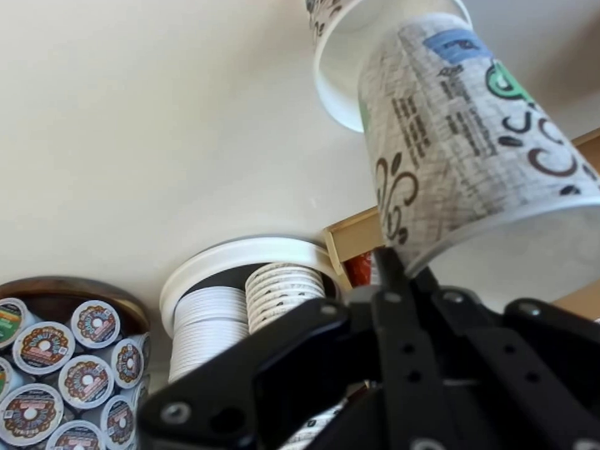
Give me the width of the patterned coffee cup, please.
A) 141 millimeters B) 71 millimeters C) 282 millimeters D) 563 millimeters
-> B)
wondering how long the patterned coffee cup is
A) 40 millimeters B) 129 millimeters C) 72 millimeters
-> B)
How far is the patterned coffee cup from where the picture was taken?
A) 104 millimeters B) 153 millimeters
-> B)
